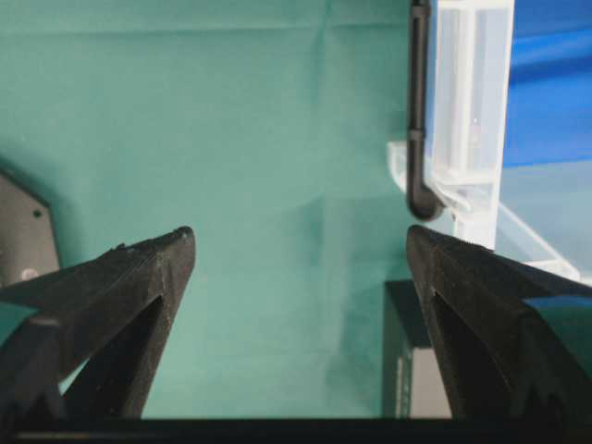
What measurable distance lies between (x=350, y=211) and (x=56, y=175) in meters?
0.203

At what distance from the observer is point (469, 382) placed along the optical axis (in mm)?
128

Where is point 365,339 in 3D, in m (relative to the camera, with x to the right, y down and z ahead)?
(0.062, 0.095, 0.462)

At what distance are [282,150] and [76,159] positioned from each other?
138 millimetres

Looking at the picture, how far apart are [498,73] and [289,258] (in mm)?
232

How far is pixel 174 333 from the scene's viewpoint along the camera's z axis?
1.462 ft

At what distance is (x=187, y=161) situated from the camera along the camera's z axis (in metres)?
0.398

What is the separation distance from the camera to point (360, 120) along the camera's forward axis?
1.306 feet

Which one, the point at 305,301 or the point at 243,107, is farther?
the point at 305,301

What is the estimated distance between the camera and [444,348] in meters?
0.135

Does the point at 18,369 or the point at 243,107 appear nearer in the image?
the point at 18,369

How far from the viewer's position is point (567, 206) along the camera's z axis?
1.410 ft

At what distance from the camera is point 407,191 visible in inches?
12.58

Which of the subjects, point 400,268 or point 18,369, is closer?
point 18,369

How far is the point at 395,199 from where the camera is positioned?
421mm

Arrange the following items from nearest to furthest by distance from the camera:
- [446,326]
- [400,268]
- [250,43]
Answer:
1. [446,326]
2. [250,43]
3. [400,268]

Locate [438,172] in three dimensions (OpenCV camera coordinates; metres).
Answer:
(0.066, -0.020, 0.256)

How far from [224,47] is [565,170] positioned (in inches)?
9.98

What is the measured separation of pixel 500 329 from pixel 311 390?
39.0 centimetres

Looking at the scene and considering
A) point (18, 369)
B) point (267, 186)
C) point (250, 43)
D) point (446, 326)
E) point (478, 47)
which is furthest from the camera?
point (267, 186)

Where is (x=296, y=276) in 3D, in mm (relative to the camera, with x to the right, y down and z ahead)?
(8, 43, 436)

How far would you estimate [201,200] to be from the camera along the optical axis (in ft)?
1.342

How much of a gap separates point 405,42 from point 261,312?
0.716 feet
